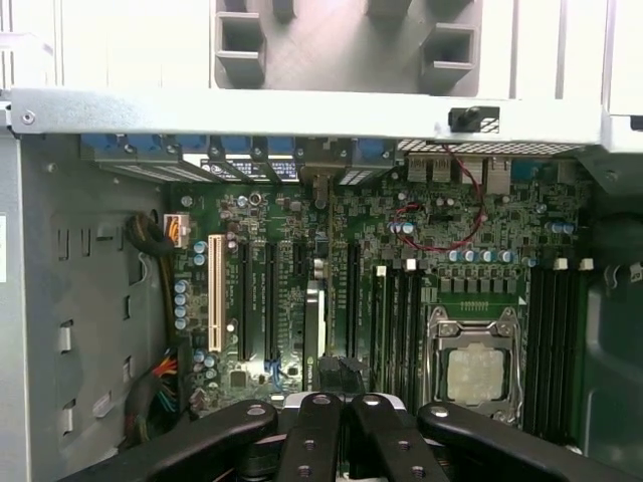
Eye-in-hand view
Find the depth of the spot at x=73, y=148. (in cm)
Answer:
It's 18.2 centimeters away.
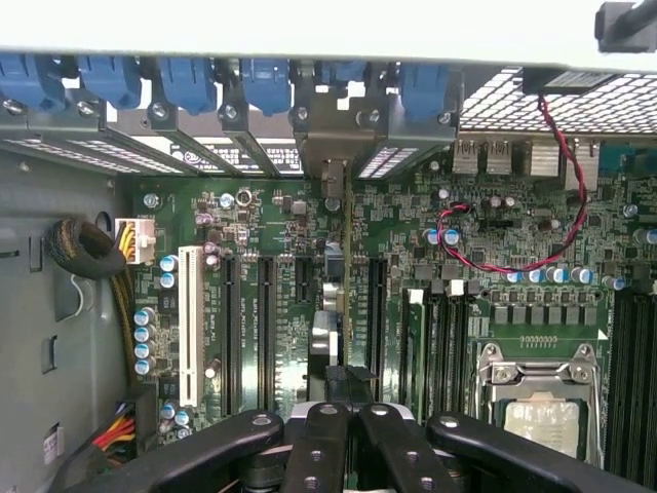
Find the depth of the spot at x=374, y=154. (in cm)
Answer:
It's 14.2 centimeters away.
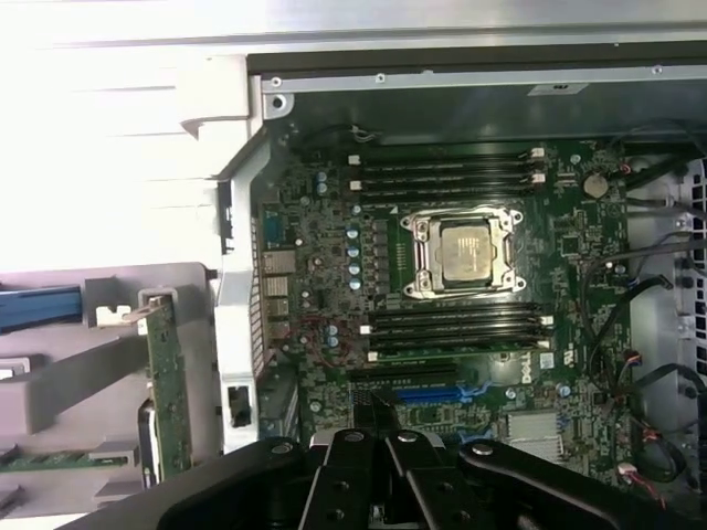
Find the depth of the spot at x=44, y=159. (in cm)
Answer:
It's 37.0 centimeters away.
